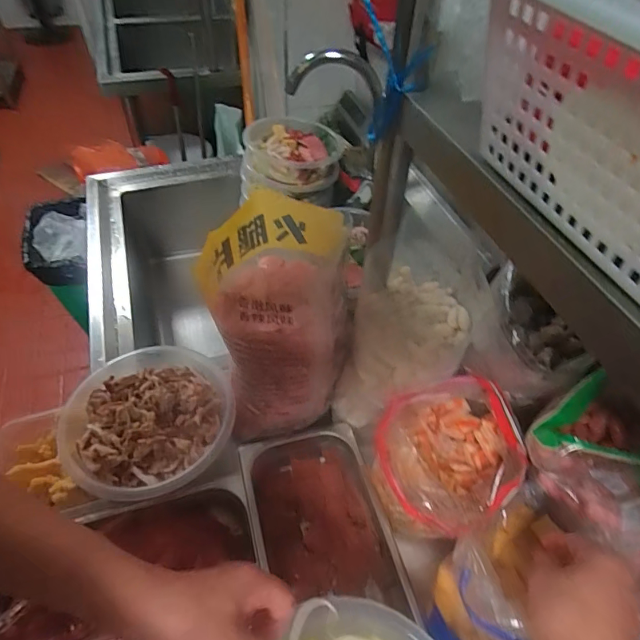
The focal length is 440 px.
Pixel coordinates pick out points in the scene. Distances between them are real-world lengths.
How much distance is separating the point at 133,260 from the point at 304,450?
0.803m

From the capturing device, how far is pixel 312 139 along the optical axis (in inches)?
41.17

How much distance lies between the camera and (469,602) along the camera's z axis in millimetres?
432

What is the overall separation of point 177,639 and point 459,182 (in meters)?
0.696

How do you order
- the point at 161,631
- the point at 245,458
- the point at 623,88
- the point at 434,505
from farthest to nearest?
the point at 245,458
the point at 434,505
the point at 161,631
the point at 623,88

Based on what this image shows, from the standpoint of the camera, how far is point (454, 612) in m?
0.469

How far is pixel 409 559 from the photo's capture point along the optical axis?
0.635 meters

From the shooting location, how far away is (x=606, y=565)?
0.333m

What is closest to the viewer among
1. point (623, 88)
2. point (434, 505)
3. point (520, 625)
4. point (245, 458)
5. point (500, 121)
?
point (623, 88)

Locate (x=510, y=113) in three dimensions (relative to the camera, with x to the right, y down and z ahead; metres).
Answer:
(0.119, -0.130, 0.273)

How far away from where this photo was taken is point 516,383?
0.536 metres

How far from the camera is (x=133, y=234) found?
1171 mm

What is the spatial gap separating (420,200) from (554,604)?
0.798m

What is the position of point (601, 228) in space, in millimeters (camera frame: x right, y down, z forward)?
(153, -50, 238)

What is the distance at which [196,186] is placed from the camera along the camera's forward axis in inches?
44.52

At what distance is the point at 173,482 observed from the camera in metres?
0.529

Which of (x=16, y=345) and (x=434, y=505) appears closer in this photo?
(x=434, y=505)

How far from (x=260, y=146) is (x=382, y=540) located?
0.838 metres

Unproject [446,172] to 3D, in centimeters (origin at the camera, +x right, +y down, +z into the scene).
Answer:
(20.5, -23.9, 70.6)

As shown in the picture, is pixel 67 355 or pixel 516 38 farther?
pixel 67 355

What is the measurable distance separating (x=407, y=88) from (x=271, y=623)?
19.57 inches

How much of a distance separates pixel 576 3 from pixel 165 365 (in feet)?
2.021

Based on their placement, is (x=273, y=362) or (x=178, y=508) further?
(x=178, y=508)
